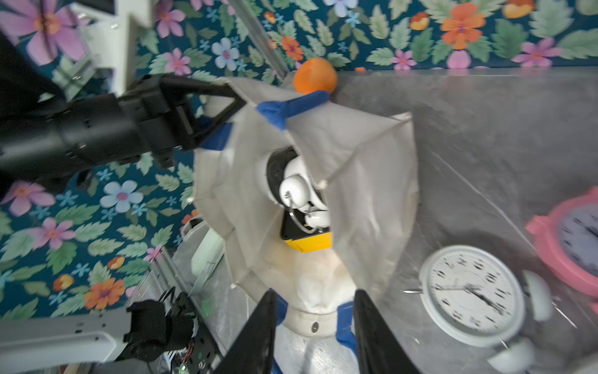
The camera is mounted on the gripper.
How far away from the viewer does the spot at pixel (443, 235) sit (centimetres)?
33.7 cm
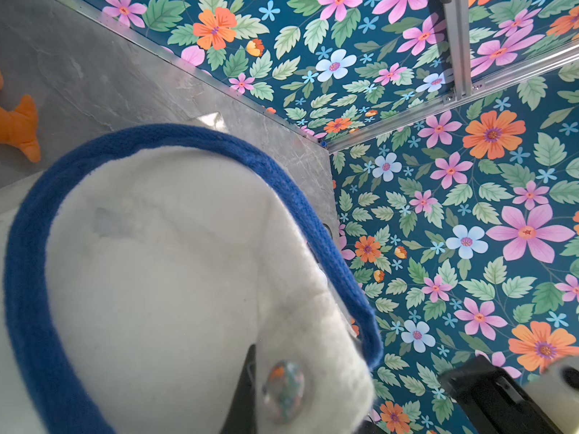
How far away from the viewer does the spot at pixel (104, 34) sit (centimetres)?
33.4 cm
